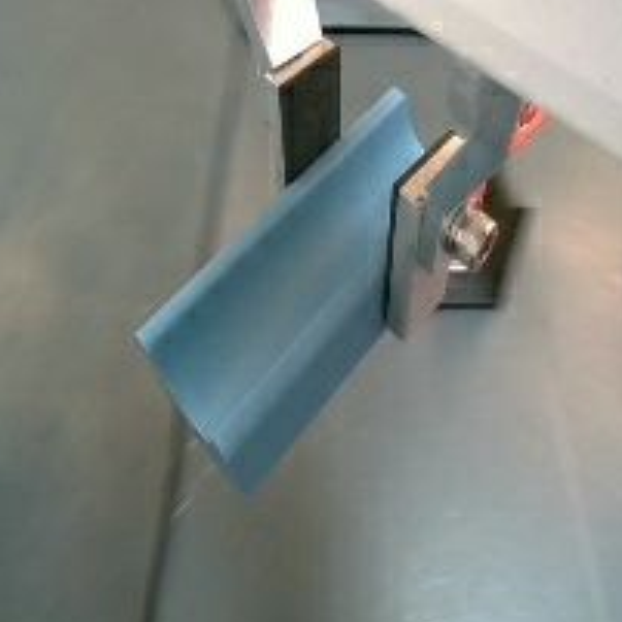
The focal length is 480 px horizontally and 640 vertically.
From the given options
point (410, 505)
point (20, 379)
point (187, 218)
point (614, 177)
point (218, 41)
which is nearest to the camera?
point (20, 379)

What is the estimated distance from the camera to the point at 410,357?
33.6 centimetres

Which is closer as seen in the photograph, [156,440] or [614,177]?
[156,440]

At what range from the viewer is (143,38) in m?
0.42

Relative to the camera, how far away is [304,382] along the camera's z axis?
127 mm

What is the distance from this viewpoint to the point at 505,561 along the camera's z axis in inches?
10.47

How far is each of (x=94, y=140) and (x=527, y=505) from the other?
339 mm

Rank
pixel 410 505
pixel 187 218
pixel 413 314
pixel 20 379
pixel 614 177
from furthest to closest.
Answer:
pixel 614 177 → pixel 187 218 → pixel 410 505 → pixel 20 379 → pixel 413 314

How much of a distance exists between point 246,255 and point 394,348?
22.8cm

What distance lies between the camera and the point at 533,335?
0.34 meters

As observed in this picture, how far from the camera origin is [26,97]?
0.32 meters

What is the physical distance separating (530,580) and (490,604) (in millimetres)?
26

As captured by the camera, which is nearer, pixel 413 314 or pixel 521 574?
pixel 413 314

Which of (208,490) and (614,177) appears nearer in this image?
(208,490)

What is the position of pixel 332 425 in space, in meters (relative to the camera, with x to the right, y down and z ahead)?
(0.014, 0.056, 0.314)

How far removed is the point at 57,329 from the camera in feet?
0.92

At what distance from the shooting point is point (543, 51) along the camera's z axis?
6.5 cm

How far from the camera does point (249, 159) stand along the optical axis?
1.463 ft

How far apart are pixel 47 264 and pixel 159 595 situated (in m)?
0.16

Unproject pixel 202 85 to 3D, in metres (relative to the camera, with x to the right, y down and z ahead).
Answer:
(-0.099, -0.156, 0.458)

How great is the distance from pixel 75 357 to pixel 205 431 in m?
0.20

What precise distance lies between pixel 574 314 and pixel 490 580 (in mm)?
169

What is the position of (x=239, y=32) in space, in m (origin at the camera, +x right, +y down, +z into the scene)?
(-0.077, -0.229, 0.544)
